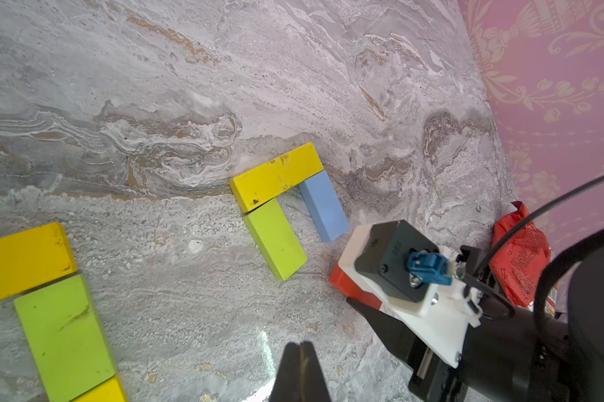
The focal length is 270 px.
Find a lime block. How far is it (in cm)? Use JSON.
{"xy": [64, 340], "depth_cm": 15.2}
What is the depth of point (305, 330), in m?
0.245
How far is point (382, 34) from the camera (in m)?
0.379
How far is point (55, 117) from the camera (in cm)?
17.9
